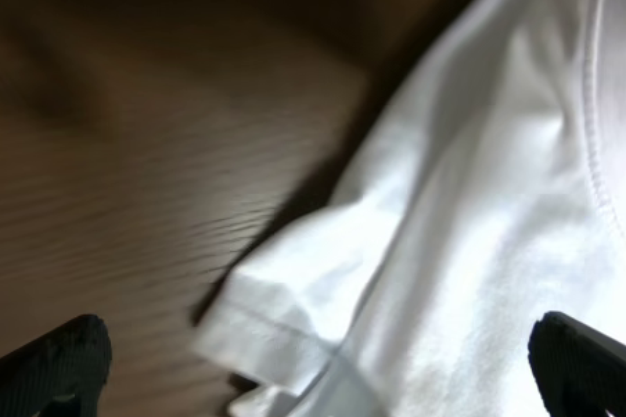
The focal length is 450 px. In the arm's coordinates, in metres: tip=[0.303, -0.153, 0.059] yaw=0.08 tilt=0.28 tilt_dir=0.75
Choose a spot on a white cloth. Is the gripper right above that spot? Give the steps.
White cloth: at (510, 212)
Where the gripper would land: (277, 219)
Offset right in the image ≈ 0.091 m
Offset up in the image ≈ -0.002 m
Image right, in the arm's axes = (cos(yaw), sin(yaw)) = (cos(0.08), sin(0.08)) = (0.997, 0.080)
Image up, in the arm's axes = (-sin(yaw), cos(yaw)) = (-0.080, 0.997)
Move = offset right · image right + offset up · image up = 0.091 · (0.997, 0.080) + (-0.002) · (-0.080, 0.997) = (0.091, 0.005) m
Goal = tip + move = (0.303, -0.153) + (0.091, 0.005) = (0.394, -0.148) m
Length of the move = √(0.091² + 0.005²) = 0.091 m
Lined up (within 0.02 m)? 0.091 ≥ 0.02, so no
